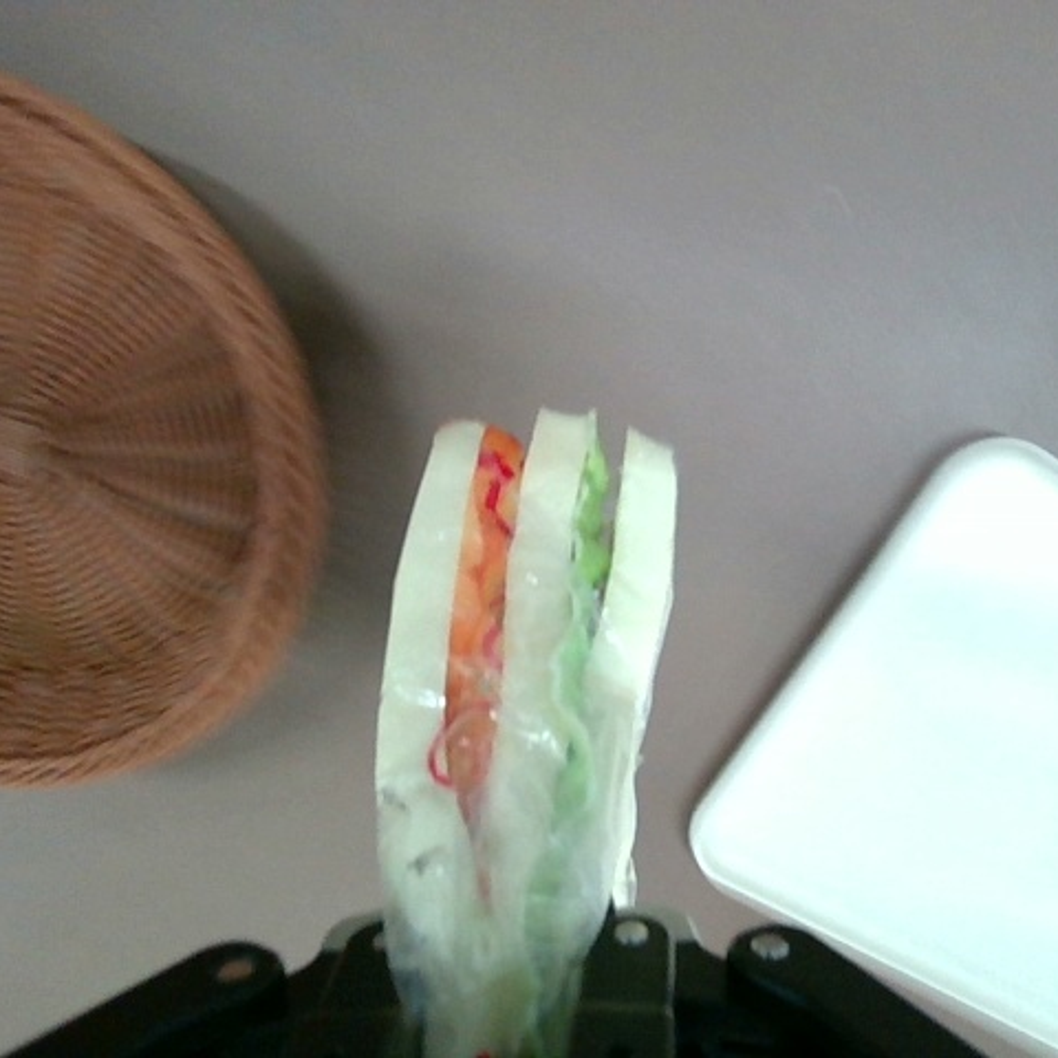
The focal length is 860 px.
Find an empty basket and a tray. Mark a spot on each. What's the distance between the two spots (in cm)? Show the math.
Empty basket: at (78, 439), depth ≈ 37.2 cm
Tray: at (1052, 752), depth ≈ 43.4 cm
Offset in the image plane ≈ 48.1 cm
Depth offset = 43.4 - 37.2 = 6.2 cm
Distance = sqrt(offset in the image plane^2 + depth offset^2) = sqrt(48.1^2 + 6.2^2) = 48.5 cm
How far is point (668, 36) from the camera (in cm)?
34.1
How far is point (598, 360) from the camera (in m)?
0.378
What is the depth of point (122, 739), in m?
0.366
